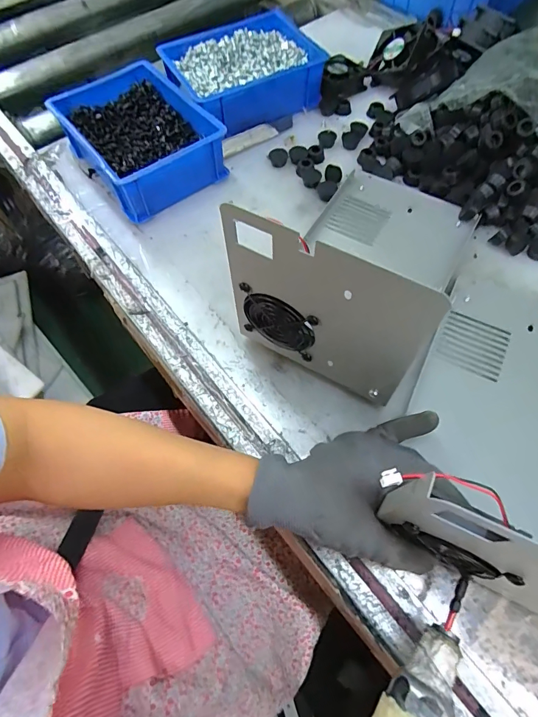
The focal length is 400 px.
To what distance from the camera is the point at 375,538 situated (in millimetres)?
261

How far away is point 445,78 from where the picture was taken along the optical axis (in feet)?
1.665

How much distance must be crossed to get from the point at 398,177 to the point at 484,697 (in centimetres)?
51.2

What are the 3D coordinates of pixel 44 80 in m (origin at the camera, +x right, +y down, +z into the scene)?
(-0.378, -0.468, 0.673)

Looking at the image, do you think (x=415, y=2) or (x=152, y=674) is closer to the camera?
(x=152, y=674)

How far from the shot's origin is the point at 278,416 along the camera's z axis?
14.53 inches

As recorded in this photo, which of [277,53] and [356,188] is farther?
[277,53]

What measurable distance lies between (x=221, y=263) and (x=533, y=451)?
14.10 inches

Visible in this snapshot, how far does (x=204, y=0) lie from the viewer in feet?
2.586

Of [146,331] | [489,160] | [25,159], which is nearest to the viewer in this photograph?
[146,331]

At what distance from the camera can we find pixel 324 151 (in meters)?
0.526

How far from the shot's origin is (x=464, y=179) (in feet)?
1.539

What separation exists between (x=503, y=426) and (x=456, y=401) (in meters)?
0.044

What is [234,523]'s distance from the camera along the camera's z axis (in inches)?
18.81

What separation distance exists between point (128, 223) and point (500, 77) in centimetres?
45.5

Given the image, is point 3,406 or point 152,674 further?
point 152,674

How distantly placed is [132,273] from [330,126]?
0.348 metres

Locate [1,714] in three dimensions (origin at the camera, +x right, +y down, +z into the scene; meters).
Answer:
(-0.119, 0.158, 0.177)

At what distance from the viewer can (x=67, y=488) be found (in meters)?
0.297

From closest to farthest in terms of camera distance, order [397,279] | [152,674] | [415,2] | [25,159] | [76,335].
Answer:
[397,279] → [152,674] → [25,159] → [415,2] → [76,335]

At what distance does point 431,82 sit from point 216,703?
710mm

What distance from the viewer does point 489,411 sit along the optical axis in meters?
0.359

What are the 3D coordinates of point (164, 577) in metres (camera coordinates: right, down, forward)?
(-0.101, 0.210, 0.383)
